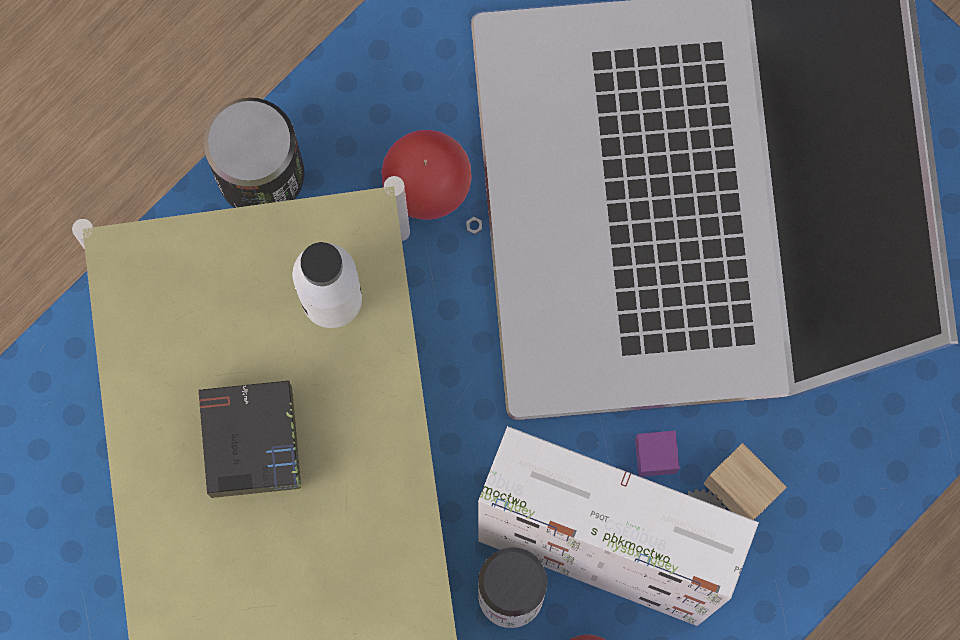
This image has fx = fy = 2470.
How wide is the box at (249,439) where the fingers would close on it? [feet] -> ~0.2 feet
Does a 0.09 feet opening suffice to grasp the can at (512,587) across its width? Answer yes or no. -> no
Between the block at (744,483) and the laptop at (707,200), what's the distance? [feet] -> ~0.8 feet
